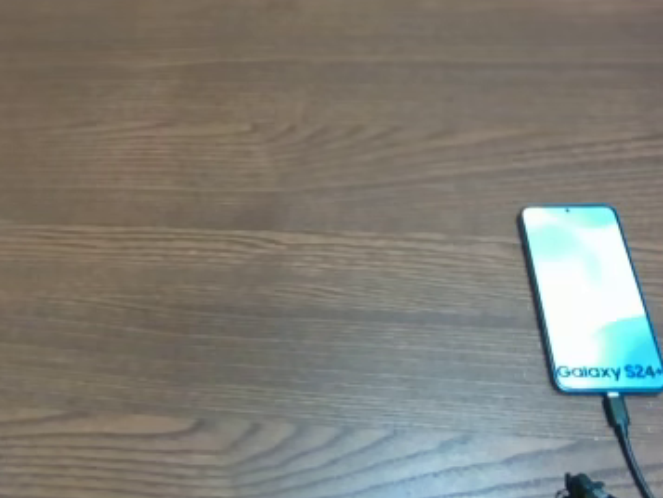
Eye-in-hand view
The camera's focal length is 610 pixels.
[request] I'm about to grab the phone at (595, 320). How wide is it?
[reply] ~7.6 centimeters
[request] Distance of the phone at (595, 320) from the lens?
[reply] ~43.1 centimeters
